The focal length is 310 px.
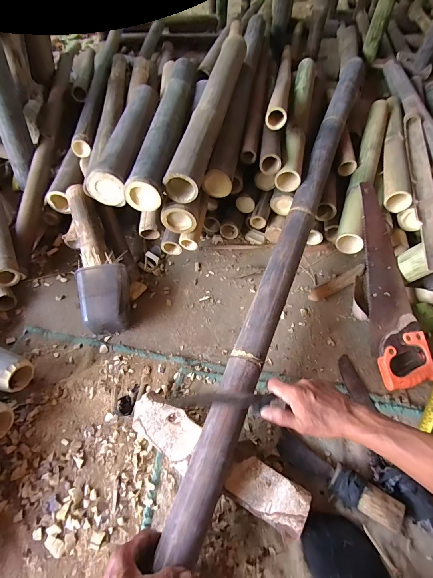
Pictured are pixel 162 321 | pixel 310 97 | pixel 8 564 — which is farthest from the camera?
pixel 310 97

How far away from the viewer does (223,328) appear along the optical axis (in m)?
0.72

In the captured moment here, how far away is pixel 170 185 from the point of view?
0.65 meters

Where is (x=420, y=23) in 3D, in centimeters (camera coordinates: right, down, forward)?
(112.7, -146.7, 170.0)

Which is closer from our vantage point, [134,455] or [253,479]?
[253,479]

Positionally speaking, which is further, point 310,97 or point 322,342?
point 310,97

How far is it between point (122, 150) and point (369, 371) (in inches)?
28.67

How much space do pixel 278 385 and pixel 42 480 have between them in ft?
1.45

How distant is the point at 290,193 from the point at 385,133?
18.40 inches

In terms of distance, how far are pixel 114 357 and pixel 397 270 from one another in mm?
674

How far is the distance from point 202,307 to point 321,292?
304 millimetres

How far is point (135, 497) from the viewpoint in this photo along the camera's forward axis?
0.53 m

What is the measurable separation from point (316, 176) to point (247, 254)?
0.869 ft

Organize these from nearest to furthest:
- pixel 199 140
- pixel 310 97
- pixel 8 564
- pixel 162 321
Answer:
pixel 8 564
pixel 199 140
pixel 162 321
pixel 310 97

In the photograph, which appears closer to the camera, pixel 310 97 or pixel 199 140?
pixel 199 140

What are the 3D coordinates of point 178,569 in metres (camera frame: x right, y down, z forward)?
(-0.049, 0.366, 0.402)

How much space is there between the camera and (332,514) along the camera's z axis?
51.4 centimetres

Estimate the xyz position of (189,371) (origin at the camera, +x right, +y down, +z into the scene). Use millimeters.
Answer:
(-57, 176, 654)

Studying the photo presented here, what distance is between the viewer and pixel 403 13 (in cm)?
175.2

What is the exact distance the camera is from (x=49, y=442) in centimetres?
57.5

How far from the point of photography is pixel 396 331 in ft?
2.15

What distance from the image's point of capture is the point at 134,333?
2.325ft

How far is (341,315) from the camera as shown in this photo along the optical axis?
74.8 cm
